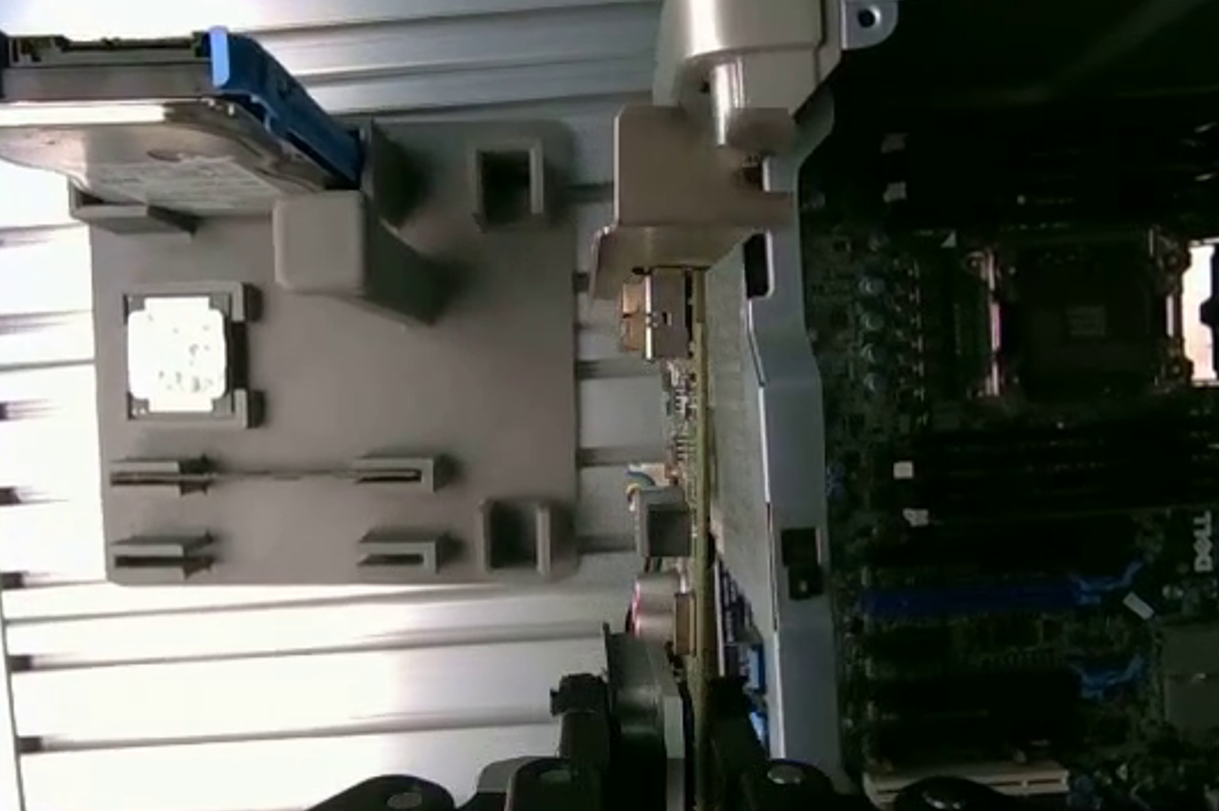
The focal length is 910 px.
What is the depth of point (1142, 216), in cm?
38.2
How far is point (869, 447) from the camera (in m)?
0.390
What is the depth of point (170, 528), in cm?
41.2
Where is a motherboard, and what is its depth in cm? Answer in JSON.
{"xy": [1071, 303], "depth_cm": 38.5}
